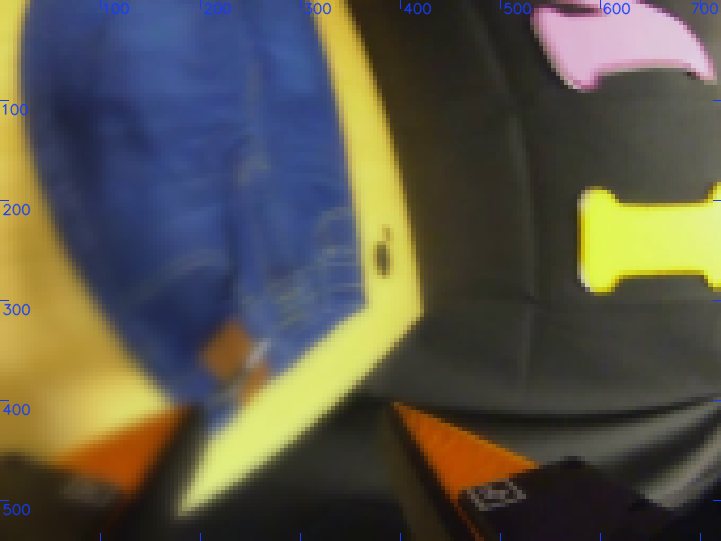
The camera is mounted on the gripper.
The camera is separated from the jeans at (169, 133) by 20 centimeters.
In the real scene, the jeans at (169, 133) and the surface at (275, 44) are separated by 22 centimeters, point to point.
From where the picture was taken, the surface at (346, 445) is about 69 centimeters away.
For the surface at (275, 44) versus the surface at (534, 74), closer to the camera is the surface at (275, 44).
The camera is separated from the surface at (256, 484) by 59 centimeters.
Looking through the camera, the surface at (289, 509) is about 55 centimeters away.
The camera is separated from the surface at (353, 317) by 44 centimeters.
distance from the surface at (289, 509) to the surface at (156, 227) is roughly 68 centimeters
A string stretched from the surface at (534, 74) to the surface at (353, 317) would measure 48 centimeters.
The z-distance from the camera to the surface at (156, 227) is 18 centimeters.
